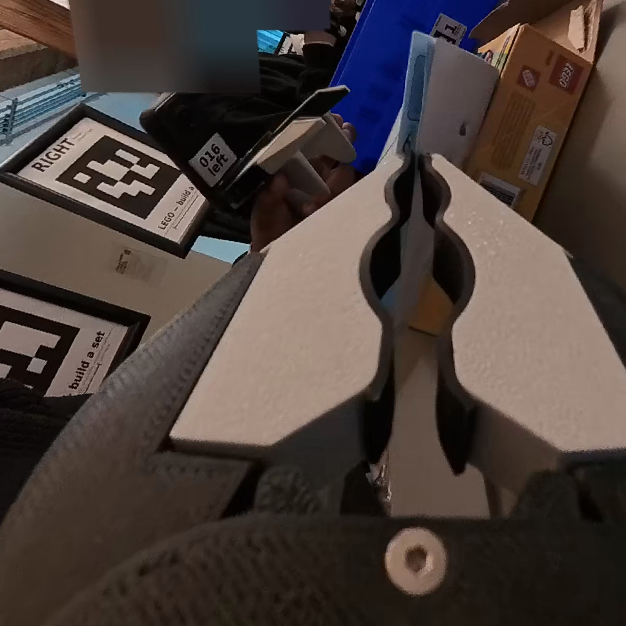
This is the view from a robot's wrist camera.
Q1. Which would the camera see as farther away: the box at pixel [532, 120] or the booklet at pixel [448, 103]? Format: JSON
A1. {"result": "box"}

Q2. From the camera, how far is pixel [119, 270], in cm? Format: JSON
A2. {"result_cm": 457.1}

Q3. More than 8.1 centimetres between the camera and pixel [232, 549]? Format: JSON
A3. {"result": false}

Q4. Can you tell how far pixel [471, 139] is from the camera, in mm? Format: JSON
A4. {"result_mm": 219}

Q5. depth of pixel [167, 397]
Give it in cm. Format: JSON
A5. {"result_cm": 7.9}

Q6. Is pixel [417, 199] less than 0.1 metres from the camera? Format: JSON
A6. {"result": false}

